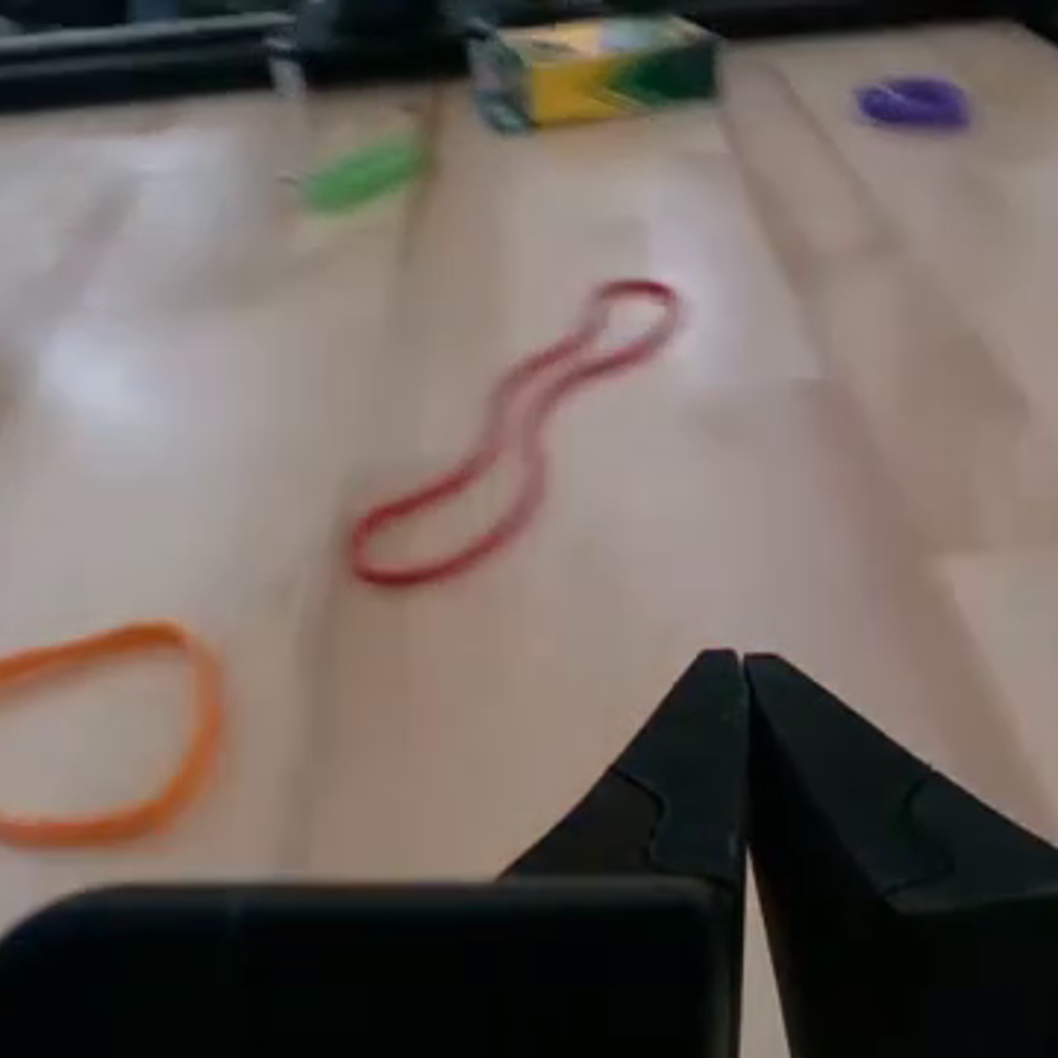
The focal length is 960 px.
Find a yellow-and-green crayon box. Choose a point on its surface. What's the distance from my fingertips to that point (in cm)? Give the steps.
Where the fingertips would meet: pixel (745, 704), depth ~ 11.0 cm
Yellow-and-green crayon box: pixel (601, 69), depth ~ 44.7 cm
Ahead = object depth - fingertip depth = 44.7 - 11.0 = 33.7 cm
Right of the fingertips ~ -3.7 cm
Down from the fingertips ~ -24.0 cm
Straight-line distance = sqrt(ahead**2 + right**2 + down**2) = sqrt(33.7**2 + (-3.7)**2 + (-24.0)**2) = 41.5 cm
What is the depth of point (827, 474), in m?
0.242
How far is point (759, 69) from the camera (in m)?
0.501
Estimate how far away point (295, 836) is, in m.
0.171
